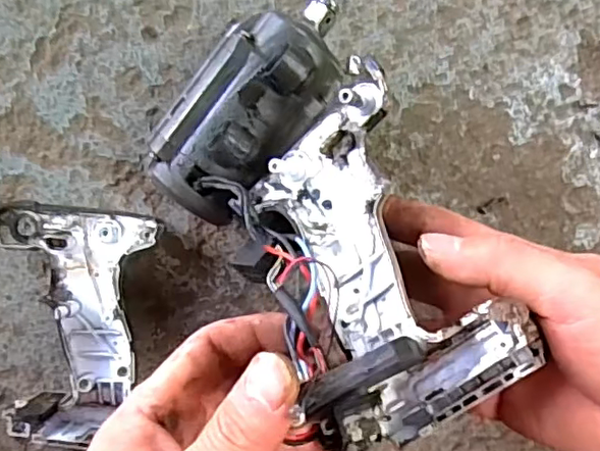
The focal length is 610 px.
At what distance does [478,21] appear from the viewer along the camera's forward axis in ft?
1.22

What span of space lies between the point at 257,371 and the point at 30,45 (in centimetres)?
26.8

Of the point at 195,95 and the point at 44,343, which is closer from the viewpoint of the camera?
the point at 195,95

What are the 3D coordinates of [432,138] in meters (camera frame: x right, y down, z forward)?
(0.082, -0.054, 0.380)

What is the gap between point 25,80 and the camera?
371 millimetres

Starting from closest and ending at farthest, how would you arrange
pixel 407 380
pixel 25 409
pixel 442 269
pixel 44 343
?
pixel 442 269 → pixel 407 380 → pixel 25 409 → pixel 44 343

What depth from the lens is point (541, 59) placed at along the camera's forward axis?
37.6 centimetres

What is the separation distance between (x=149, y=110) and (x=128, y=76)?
0.03m

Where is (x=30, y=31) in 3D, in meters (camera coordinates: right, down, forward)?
(-0.165, -0.119, 0.367)

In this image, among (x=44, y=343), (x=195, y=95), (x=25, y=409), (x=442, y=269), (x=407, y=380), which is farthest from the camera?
(x=44, y=343)

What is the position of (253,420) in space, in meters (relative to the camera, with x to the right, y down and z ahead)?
(-0.016, 0.067, 0.210)

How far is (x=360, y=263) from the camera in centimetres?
28.8

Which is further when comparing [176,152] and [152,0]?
[152,0]

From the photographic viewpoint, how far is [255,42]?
0.32 meters

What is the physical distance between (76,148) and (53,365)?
0.14 meters

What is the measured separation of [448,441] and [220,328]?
0.21 meters

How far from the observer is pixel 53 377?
0.39 m

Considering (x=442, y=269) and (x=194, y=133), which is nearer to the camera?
(x=442, y=269)

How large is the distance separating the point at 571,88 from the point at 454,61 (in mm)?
75

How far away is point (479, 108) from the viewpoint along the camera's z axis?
1.244 feet

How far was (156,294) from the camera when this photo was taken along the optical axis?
0.39 meters

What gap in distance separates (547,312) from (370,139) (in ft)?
0.56

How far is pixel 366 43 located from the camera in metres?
0.37
